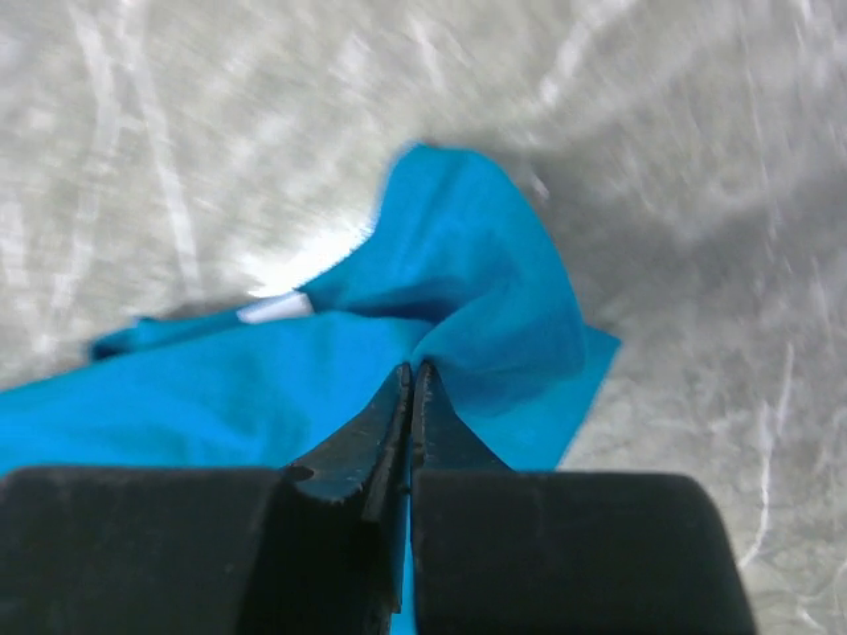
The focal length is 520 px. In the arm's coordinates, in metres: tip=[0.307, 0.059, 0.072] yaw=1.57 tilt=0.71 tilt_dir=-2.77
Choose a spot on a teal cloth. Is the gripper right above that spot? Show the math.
Teal cloth: pixel (457, 283)
Spot straight below the gripper: (437, 359)
Error right in the image ≈ -0.001 m
Error up in the image ≈ 0.021 m
Image right, in the arm's axes = (cos(yaw), sin(yaw)) = (cos(1.57), sin(1.57)) = (0.001, 1.000)
Image up, in the arm's axes = (-sin(yaw), cos(yaw)) = (-1.000, 0.001)
Move = error right * image right + error up * image up = -0.001 * (0.001, 1.000) + 0.021 * (-1.000, 0.001) = (-0.021, -0.001) m
New position = tip + move = (0.307, 0.059) + (-0.021, -0.001) = (0.286, 0.058) m
Distance to move = sqrt((-0.021)^2 + (-0.001)^2) = 0.021 m
Lined up (within 0.02 m)? 0.021 >= 0.02, so no
